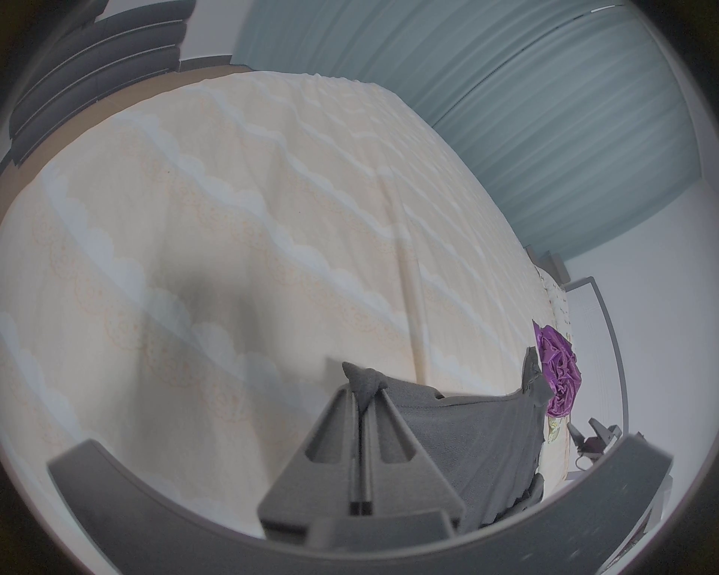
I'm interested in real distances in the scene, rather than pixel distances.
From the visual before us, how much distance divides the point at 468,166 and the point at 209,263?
1586mm

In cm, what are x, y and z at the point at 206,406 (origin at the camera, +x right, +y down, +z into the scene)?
(-6.7, 5.3, 6.3)

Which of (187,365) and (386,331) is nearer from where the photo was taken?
(187,365)

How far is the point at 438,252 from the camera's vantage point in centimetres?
22.6

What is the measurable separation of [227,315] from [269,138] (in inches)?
6.23

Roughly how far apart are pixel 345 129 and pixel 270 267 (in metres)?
0.24

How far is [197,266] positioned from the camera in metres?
0.08

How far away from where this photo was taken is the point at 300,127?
0.567 feet

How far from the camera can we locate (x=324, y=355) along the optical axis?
0.349 feet

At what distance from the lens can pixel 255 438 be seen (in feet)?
0.23

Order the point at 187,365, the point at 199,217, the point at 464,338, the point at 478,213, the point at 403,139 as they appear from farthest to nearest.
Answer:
the point at 478,213, the point at 403,139, the point at 464,338, the point at 199,217, the point at 187,365

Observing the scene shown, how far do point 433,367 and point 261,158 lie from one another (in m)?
0.22

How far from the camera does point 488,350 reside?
221 mm

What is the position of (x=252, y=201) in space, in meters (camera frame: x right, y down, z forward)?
(-0.070, -0.056, 0.111)

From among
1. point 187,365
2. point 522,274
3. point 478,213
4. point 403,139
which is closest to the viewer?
point 187,365

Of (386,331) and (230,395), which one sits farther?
(386,331)

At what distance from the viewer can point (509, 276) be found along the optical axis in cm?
43.9

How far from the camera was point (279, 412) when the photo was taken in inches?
3.17

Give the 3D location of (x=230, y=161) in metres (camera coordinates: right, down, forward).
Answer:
(-0.094, -0.093, 0.111)

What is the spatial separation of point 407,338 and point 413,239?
0.11 meters

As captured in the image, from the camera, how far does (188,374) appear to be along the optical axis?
2.53 inches

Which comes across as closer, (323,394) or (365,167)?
(323,394)

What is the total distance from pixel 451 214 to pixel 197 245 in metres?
0.36
